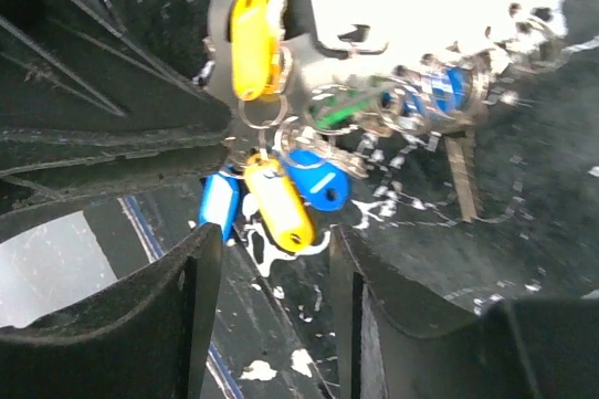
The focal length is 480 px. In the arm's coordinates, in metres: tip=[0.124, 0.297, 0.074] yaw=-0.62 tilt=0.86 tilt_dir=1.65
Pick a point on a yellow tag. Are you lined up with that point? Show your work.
Yellow tag: pixel (269, 185)
Where the gripper would land if lowered straight down: (365, 189)
Gap right in the picture ≈ -0.046 m
Gap up in the picture ≈ -0.005 m
Picture right, in the arm's axes = (cos(yaw), sin(yaw)) = (cos(-0.62), sin(-0.62)) = (0.814, -0.581)
Picture up, in the arm's axes = (-sin(yaw), cos(yaw)) = (0.581, 0.814)
Move = gap right * picture right + gap up * picture up = -0.046 * (0.814, -0.581) + (-0.005) * (0.581, 0.814) = (-0.040, 0.023) m
New position = tip + move = (0.124, 0.297) + (-0.040, 0.023) = (0.084, 0.320) m
Length of the move = sqrt((-0.040)^2 + 0.023^2) = 0.046 m
Lined up (within 0.02 m)? 0.046 >= 0.02, so no
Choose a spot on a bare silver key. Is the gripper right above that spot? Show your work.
Bare silver key: pixel (458, 144)
Where the gripper would land if lowered straight down: (365, 189)
Gap right in the picture ≈ 0.037 m
Gap up in the picture ≈ 0.023 m
Picture right, in the arm's axes = (cos(yaw), sin(yaw)) = (cos(-0.62), sin(-0.62)) = (0.814, -0.581)
Picture up, in the arm's axes = (-sin(yaw), cos(yaw)) = (0.581, 0.814)
Move = gap right * picture right + gap up * picture up = 0.037 * (0.814, -0.581) + 0.023 * (0.581, 0.814) = (0.043, -0.003) m
New position = tip + move = (0.124, 0.297) + (0.043, -0.003) = (0.167, 0.294) m
Length of the move = sqrt(0.043^2 + (-0.003)^2) = 0.043 m
Lined up (within 0.02 m)? 0.043 >= 0.02, so no
